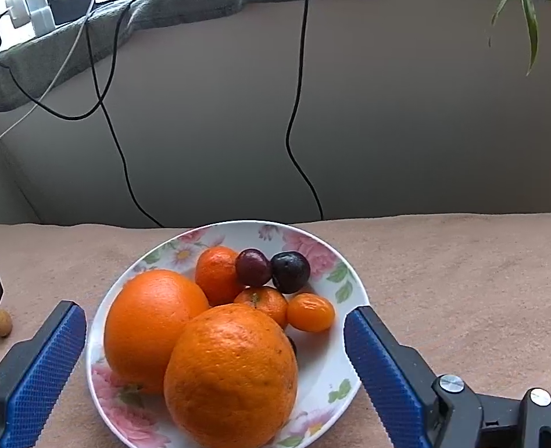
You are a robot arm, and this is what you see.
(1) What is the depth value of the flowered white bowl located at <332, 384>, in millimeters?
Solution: ~177 millimeters
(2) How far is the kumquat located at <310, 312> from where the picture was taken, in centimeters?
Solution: ~20 centimeters
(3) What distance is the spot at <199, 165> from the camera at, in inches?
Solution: ~17 inches
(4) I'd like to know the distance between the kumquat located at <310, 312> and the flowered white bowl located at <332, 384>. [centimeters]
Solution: ~4 centimeters
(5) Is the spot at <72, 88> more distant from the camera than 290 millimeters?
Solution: Yes
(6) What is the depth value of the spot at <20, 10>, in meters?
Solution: ~0.32 meters
